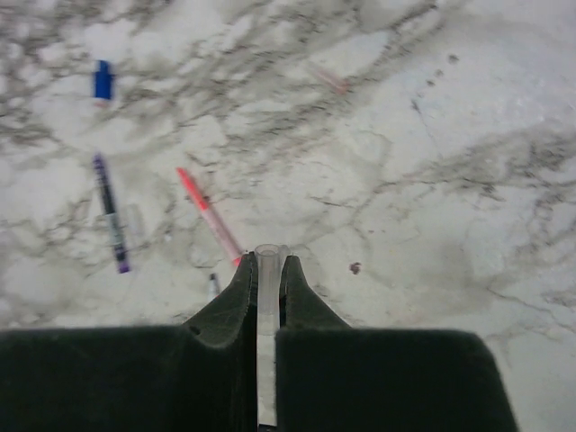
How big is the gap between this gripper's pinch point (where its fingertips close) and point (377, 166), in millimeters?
133

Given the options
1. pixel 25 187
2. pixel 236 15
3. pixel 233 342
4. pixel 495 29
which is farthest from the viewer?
pixel 25 187

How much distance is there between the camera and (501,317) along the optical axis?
234 mm

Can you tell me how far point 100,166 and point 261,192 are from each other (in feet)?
0.564

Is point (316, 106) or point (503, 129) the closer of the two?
point (503, 129)

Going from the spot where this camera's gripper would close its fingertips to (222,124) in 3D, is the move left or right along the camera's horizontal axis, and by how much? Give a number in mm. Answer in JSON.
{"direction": "left", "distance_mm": 50}

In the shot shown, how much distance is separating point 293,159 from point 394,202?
81 millimetres

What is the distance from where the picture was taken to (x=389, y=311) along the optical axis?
260mm

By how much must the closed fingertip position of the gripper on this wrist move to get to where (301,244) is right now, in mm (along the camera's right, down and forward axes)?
(14, 1, 128)

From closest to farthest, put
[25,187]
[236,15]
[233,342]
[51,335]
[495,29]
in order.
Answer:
[51,335], [233,342], [495,29], [236,15], [25,187]

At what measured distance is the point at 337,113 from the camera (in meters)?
0.254

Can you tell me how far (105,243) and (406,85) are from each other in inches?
12.14

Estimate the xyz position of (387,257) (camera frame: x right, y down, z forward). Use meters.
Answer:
(0.070, 0.028, 0.255)

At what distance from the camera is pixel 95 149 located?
0.338m

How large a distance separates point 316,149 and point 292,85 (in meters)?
0.051

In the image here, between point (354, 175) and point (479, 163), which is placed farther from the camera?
point (354, 175)

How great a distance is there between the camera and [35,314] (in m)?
0.404

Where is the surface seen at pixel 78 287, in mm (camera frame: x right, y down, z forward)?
(-226, 73, 372)

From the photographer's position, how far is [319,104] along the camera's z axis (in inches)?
10.14

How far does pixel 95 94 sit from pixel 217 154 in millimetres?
130

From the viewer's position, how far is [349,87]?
0.814ft

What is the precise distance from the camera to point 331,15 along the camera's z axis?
24.6 centimetres

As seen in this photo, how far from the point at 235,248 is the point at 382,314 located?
0.128 m

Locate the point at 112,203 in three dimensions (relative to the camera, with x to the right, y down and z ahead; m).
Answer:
(-0.171, -0.014, 0.338)

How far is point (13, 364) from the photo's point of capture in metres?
0.031

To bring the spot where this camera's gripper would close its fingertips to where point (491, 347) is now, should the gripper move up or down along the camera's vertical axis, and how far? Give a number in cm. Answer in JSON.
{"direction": "down", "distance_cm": 6.9}

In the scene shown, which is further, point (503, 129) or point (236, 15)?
point (236, 15)
